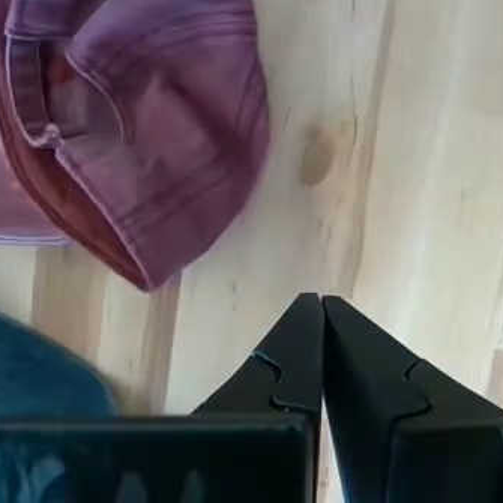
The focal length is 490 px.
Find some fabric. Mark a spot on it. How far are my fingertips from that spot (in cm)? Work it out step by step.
Where the fingertips would meet: pixel (329, 322), depth ≈ 11.0 cm
Fabric: pixel (119, 42), depth ≈ 24.3 cm
Forward = object depth - fingertip depth = 24.3 - 11.0 = 13.3 cm
Right of the fingertips ≈ -9.3 cm
Down from the fingertips ≈ -11.7 cm
Total distance = sqrt(forward^2 + right^2 + down^2) = sqrt(13.3^2 + (-9.3)^2 + (-11.7)^2) = 20.0 cm
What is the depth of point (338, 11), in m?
0.254
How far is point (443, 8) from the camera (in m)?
0.250
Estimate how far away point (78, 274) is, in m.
0.284
